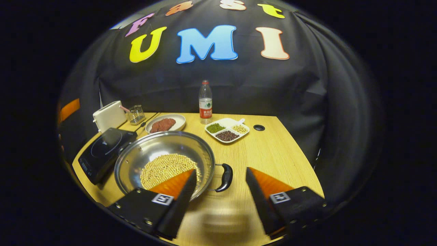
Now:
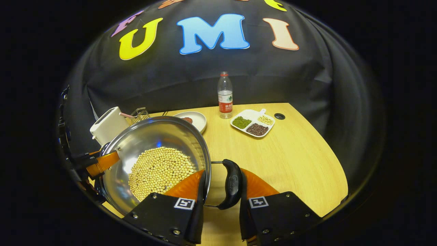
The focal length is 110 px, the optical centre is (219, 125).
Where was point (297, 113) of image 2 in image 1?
[281, 127]
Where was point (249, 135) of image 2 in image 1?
[216, 140]
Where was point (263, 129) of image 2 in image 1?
[233, 136]
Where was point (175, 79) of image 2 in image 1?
[170, 85]
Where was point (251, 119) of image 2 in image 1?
[225, 127]
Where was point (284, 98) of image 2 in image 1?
[271, 111]
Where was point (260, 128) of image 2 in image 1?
[231, 135]
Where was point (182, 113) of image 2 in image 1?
[169, 115]
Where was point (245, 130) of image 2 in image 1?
[215, 134]
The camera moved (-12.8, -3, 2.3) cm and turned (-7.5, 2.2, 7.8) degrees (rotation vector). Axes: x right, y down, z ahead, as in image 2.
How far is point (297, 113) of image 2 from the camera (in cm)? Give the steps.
Same point in image 1: (281, 127)
Lens distortion: too large to triangulate
Depth: about 46.7 cm
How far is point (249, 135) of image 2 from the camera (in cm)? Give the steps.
Same point in image 1: (216, 140)
Lens distortion: small
Corrected for the turn = (216, 140) rotated by (7.5, -2.2, -7.8) degrees = (213, 126)
Parallax in x = 213 - 249 = -36 px
Pixels from centre = 213 - 219 = -6 px
Depth = (focal length * move right - pixels from centre * move ahead) / parallax = (110 * (-12.8) - (-6) * 2.3) / (-36) = (-1408 - (-13.8)) / (-36) = -1394.2 / (-36) = 38.7 cm
